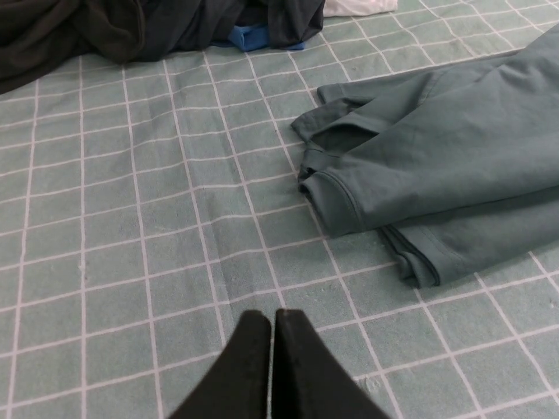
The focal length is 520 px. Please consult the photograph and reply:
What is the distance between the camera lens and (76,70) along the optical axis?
1.989 ft

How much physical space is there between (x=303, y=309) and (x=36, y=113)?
14.53 inches

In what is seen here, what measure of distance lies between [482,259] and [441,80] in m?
0.199

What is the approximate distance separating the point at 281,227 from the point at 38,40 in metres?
0.359

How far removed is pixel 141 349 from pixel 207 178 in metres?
0.169

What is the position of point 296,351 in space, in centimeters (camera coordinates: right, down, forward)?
(0.3, 2.5, 9.4)

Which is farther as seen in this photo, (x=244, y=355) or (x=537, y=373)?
(x=537, y=373)

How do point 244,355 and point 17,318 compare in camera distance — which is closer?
point 244,355

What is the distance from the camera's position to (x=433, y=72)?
0.518m

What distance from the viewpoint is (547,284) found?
0.386m

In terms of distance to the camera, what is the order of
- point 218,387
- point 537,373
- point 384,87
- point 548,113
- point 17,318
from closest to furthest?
point 218,387 < point 537,373 < point 17,318 < point 548,113 < point 384,87

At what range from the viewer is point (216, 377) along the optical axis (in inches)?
3.33

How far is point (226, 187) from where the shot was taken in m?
0.465

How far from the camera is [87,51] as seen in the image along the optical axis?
62.4 centimetres

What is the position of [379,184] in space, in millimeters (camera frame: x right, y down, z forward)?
(79, -19, 415)

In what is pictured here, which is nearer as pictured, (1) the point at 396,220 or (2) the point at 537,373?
(2) the point at 537,373

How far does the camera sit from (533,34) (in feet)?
2.025

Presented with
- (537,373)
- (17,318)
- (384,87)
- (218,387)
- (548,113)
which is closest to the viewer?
(218,387)

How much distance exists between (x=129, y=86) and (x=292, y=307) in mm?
336

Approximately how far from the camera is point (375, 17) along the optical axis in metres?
0.659

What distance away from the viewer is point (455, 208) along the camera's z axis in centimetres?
40.9

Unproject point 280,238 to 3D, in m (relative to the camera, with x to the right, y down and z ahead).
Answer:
(0.001, 0.023, 0.423)

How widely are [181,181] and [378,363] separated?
0.234 meters
